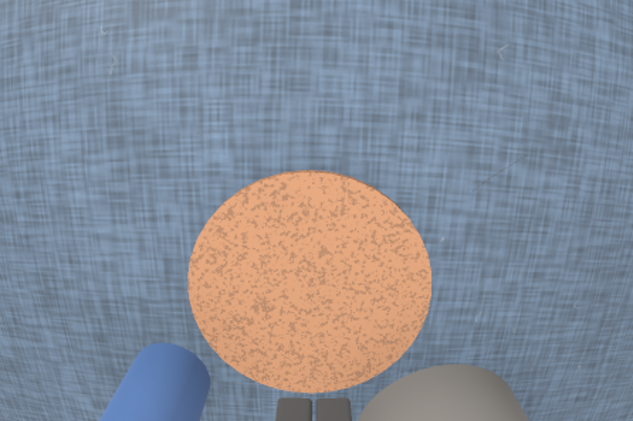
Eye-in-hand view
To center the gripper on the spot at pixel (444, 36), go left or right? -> right
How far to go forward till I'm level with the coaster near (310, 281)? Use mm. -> approximately 65 mm
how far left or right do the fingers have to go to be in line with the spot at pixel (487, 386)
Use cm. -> right: 7.1 cm
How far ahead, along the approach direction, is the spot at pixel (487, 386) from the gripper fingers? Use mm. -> approximately 54 mm
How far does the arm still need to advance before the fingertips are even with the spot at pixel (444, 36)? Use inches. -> approximately 2.7 in
